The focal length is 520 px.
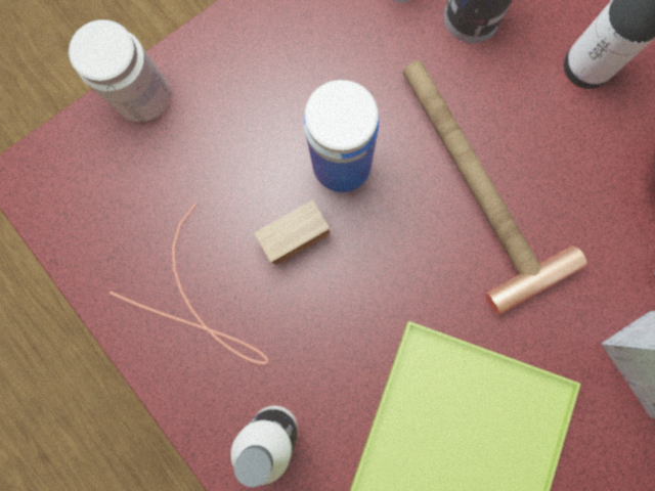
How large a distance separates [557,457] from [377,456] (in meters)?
0.188

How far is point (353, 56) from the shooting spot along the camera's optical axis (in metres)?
0.609

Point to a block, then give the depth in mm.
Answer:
(293, 232), 542 mm

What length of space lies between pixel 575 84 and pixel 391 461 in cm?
47.8

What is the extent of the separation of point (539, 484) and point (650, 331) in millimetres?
196

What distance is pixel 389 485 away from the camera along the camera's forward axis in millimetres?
540

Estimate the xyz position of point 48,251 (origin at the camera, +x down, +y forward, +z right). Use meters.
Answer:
(0.006, 0.588, -0.309)

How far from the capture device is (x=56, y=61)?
1534 mm

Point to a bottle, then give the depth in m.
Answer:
(264, 446), 0.441 m

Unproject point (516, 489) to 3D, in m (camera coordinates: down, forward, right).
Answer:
(0.257, 0.535, 0.199)

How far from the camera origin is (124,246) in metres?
0.586

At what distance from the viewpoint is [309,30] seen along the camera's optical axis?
615mm

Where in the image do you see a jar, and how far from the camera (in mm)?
(341, 134), 440 mm

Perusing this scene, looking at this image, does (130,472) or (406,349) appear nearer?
(406,349)

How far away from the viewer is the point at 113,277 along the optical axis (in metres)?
0.582

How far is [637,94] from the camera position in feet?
1.943

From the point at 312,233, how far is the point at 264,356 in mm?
144

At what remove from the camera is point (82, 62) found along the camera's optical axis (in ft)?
1.646
